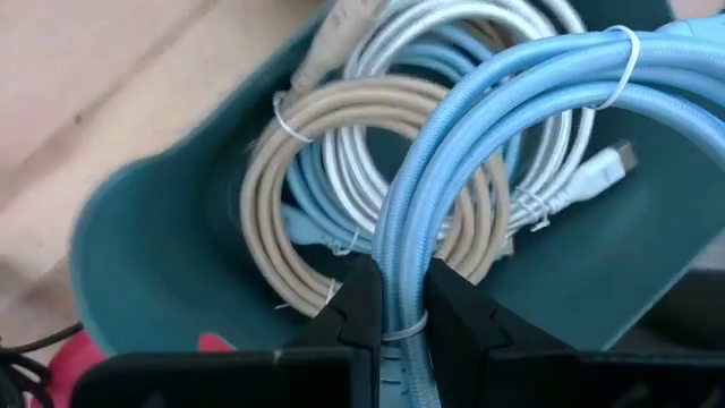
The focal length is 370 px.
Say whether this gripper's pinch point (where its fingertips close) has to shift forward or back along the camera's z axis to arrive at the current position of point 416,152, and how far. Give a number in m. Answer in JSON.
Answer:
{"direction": "back", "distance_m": 0.019}

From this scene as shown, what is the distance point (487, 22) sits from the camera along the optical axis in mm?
187

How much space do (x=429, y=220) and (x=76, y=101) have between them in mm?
208

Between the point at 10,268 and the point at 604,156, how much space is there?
0.342m

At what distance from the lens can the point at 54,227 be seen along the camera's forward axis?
8.11 inches

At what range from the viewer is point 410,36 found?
0.174m

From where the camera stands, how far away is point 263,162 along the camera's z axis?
17.4 cm

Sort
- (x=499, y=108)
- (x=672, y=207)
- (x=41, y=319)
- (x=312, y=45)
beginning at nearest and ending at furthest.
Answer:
(x=499, y=108) → (x=312, y=45) → (x=672, y=207) → (x=41, y=319)

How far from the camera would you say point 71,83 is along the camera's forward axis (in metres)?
0.191

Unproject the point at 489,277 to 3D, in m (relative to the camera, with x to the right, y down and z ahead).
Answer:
(0.077, 0.043, 0.227)

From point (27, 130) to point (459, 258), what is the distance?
0.237 m

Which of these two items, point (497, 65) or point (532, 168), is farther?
point (532, 168)

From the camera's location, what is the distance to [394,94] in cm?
16.2

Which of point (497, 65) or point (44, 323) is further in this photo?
point (44, 323)

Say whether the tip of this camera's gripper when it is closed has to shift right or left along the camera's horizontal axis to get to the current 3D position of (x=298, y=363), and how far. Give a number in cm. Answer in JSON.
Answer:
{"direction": "left", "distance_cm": 1.7}

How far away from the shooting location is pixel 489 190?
189 millimetres

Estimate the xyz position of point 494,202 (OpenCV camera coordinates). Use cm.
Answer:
(6.7, -0.3, 19.2)

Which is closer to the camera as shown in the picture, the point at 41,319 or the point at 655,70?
the point at 655,70

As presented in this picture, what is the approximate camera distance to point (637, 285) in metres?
0.173

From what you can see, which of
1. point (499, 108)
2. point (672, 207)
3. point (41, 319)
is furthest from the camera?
point (41, 319)

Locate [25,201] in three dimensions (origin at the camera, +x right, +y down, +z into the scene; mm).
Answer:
(-187, -4, 199)

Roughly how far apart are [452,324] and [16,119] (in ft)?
0.788

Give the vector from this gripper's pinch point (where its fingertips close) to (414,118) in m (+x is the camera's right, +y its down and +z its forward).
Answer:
(0.012, -0.060, 0.058)

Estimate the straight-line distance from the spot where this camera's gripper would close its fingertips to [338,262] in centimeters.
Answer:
11.0

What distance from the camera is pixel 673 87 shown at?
102mm

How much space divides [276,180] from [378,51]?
7.9 centimetres

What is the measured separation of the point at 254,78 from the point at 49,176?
0.466ft
